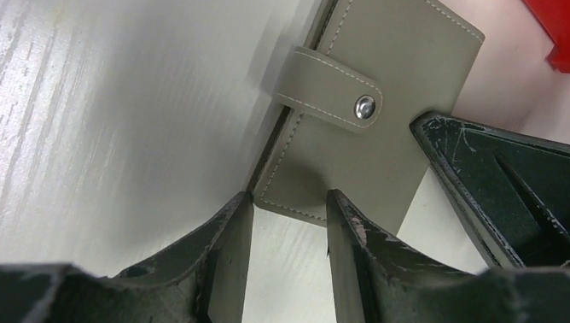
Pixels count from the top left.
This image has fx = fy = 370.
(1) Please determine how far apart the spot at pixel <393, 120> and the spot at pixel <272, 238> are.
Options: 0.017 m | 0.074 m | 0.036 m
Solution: 0.074 m
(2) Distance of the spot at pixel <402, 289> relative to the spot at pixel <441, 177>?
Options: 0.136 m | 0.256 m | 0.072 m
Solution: 0.136 m
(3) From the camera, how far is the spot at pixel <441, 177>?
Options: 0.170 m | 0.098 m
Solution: 0.170 m
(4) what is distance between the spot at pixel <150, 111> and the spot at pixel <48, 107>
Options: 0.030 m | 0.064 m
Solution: 0.030 m
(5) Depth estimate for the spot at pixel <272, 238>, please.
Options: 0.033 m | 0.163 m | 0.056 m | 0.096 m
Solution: 0.163 m
